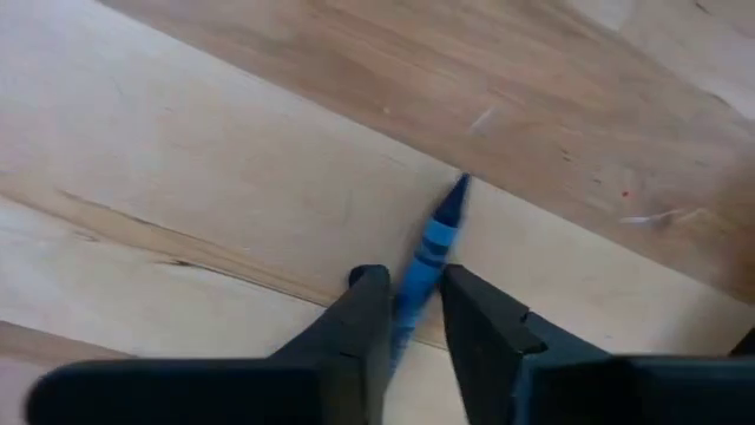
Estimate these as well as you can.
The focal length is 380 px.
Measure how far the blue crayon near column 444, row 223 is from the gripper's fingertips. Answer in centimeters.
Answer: My estimate: 2.0 centimeters.
